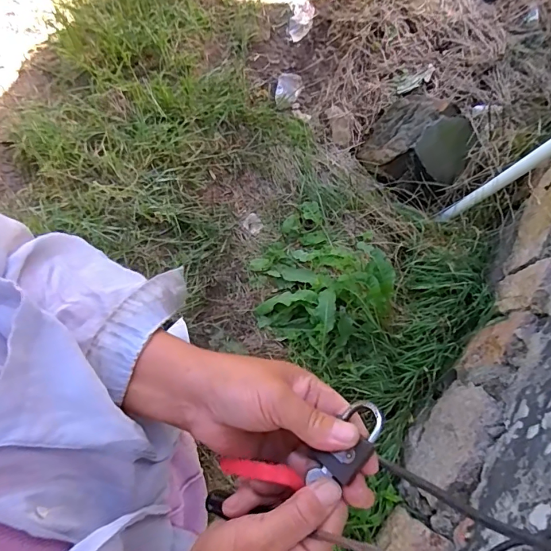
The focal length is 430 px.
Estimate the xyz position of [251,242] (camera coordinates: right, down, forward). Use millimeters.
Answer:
(-80, -108, 1392)

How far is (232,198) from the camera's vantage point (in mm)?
1428

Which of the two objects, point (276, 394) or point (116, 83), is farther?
point (116, 83)

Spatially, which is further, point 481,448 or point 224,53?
point 224,53

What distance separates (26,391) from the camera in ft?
0.69

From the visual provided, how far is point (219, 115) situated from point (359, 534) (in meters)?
1.28

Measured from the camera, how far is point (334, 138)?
5.032ft

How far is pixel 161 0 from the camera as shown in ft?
5.41

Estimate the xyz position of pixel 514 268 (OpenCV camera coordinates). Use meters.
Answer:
(0.648, -0.019, 1.153)

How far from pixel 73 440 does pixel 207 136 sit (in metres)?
1.25

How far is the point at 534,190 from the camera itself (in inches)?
50.44

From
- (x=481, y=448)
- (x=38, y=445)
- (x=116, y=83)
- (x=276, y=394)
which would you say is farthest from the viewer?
(x=116, y=83)

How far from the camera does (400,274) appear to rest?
4.217 ft

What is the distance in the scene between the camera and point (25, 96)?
53.91 inches

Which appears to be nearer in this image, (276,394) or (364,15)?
(276,394)

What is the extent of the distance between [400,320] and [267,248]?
0.48 metres

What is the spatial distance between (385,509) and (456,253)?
69.7 centimetres

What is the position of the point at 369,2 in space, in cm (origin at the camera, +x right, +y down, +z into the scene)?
(39.7, -114.7, 178.8)

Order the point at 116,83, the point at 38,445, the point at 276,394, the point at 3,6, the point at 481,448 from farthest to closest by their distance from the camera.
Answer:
the point at 3,6 > the point at 116,83 > the point at 481,448 > the point at 276,394 > the point at 38,445

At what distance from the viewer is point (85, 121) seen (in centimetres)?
138.6

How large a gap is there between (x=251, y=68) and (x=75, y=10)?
0.72 metres

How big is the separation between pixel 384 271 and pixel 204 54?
1.07 metres

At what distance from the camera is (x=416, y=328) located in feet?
3.79
